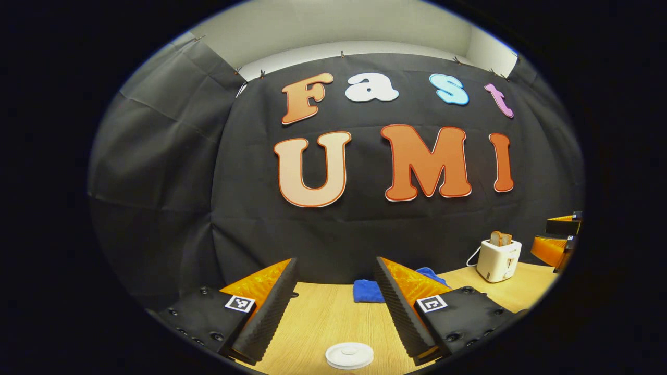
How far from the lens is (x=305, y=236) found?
2.001ft

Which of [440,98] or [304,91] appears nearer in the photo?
[440,98]

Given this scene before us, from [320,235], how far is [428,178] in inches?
17.99

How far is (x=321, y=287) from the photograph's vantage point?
58.1 centimetres

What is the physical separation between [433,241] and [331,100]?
2.527 ft

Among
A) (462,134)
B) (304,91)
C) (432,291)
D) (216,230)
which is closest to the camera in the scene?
(432,291)

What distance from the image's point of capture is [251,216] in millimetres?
625

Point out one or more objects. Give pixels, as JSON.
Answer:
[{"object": "white teacup lid", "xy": [349, 355]}]

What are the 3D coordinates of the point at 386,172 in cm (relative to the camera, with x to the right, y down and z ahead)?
(18.5, -7.1, 56.2)

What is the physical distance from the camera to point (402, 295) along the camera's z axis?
2.94 inches

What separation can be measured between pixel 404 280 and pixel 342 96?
74.4cm

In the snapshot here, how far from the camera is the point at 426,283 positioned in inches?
3.29

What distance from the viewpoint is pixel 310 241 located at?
23.93 inches

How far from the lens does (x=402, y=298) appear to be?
71 mm

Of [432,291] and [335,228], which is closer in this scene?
[432,291]

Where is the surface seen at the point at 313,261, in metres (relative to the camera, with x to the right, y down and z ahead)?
(-0.083, 0.322, 0.609)

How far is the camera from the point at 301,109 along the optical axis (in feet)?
2.127

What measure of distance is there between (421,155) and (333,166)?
32.5cm
